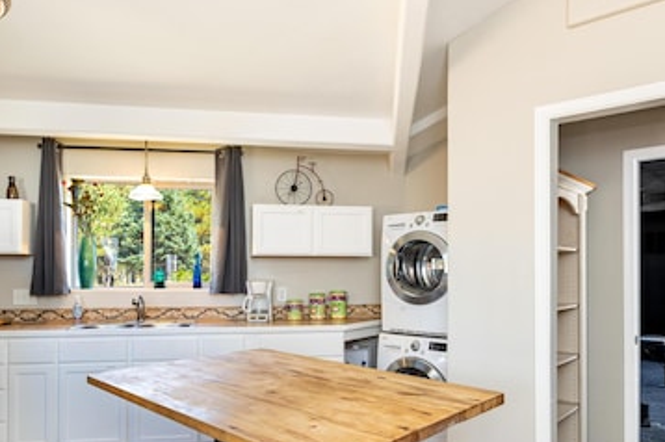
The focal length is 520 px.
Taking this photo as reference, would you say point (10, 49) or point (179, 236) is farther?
point (179, 236)

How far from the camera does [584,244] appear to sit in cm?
339

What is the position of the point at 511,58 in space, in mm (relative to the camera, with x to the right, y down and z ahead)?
(908, -826, 2914)

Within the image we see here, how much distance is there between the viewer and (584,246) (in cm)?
339

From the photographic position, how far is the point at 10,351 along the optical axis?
3175mm

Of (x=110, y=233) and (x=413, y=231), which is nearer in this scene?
(x=413, y=231)

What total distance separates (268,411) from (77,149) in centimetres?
330

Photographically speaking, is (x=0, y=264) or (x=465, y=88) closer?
(x=465, y=88)

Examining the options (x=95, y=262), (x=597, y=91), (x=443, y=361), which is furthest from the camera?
(x=95, y=262)

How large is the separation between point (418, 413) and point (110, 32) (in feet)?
8.65

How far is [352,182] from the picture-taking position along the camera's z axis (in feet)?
15.5

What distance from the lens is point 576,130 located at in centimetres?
370

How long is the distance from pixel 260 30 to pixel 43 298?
262cm

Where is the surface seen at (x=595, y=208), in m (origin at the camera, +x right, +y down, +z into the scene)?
(1.69, -0.06, 3.62)

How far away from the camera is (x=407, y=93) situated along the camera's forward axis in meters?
3.48

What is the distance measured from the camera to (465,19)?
2.99 meters

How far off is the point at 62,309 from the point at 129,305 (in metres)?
0.51

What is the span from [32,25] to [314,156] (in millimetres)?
2410

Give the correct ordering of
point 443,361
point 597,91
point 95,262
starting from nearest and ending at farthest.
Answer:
point 597,91, point 443,361, point 95,262

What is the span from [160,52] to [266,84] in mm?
738

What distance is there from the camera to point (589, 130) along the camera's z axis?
12.0 feet

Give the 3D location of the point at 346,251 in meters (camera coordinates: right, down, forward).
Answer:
(0.09, 0.27, 4.30)

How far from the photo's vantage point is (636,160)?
138 inches
